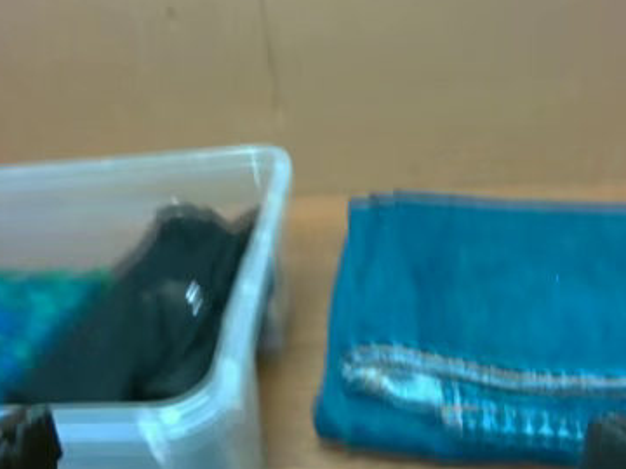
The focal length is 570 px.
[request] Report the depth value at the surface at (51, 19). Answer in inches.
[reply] 23.8 in
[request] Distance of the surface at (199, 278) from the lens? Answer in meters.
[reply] 0.383 m
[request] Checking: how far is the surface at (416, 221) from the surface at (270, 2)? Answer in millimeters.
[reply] 282 mm
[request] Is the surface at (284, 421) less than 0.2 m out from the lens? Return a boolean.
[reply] false
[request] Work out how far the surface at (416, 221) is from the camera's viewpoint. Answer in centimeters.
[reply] 47.1 cm
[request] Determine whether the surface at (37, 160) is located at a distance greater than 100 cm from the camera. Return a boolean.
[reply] false
